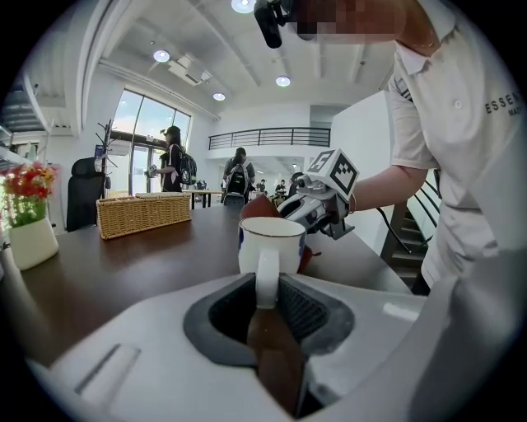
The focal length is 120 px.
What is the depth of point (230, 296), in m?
0.071
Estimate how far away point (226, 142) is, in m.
5.472
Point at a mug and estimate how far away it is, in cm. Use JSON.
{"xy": [272, 245], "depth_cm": 11.9}
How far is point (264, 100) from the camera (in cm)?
444.7
